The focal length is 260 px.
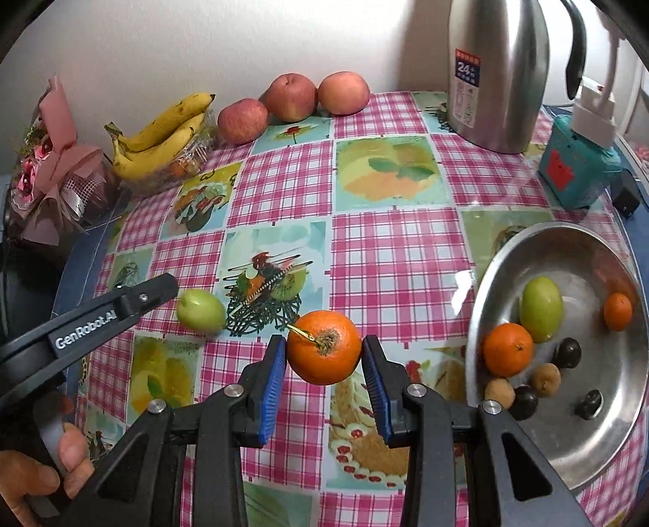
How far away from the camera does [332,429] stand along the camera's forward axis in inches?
6.58

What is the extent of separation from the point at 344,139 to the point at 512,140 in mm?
216

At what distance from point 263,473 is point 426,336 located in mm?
177

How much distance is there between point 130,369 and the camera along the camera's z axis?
23.0 centimetres

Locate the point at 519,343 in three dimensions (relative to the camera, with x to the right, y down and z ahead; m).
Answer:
(0.132, 0.052, 0.132)

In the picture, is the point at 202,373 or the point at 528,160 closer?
the point at 202,373

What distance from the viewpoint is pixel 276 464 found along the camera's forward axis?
159 mm

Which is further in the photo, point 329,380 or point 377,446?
point 377,446

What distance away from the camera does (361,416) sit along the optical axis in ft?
0.549

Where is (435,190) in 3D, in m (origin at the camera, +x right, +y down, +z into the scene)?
(0.112, -0.075, 0.238)

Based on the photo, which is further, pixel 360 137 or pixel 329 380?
pixel 360 137

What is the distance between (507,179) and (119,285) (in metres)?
0.534

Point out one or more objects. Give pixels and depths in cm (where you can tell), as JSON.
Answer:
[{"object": "green fruit", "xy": [540, 308], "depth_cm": 13.6}, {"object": "steel thermos jug", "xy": [497, 66]}, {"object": "teal box", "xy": [576, 174]}, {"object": "steel bowl", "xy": [508, 255], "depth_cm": 16.1}, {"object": "pink bouquet", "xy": [49, 155]}]

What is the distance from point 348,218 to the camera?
248mm

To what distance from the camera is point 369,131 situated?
0.990ft

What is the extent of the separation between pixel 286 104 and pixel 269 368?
355 mm

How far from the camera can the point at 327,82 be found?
0.297 m

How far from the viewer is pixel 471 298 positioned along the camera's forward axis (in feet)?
0.611
